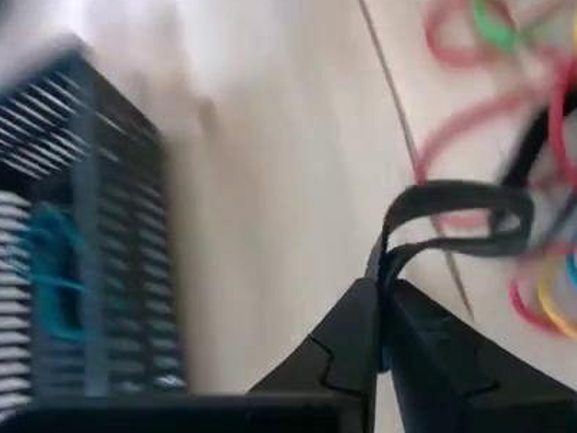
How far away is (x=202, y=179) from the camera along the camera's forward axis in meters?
0.208

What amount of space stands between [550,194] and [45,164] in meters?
0.224

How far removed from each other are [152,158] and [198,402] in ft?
0.593

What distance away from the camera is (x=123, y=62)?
0.248 meters

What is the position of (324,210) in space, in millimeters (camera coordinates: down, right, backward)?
(-2, 14, -177)

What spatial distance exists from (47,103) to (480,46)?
173mm

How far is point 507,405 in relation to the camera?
0.046 metres

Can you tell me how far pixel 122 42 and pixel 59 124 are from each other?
6.4cm

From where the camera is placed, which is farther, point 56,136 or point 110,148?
point 56,136

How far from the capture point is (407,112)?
16.8 cm

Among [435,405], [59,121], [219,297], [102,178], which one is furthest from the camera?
[59,121]

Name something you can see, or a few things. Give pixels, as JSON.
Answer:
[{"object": "dark rubber band", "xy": [451, 221]}]

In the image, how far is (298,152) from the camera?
7.38 inches

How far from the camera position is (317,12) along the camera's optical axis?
19.6 centimetres

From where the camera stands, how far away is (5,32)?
30.5 centimetres

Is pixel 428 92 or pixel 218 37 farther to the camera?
pixel 218 37

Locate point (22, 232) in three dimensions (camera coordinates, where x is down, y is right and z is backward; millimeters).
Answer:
(8, -129, -242)

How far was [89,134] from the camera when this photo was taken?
16.8 centimetres
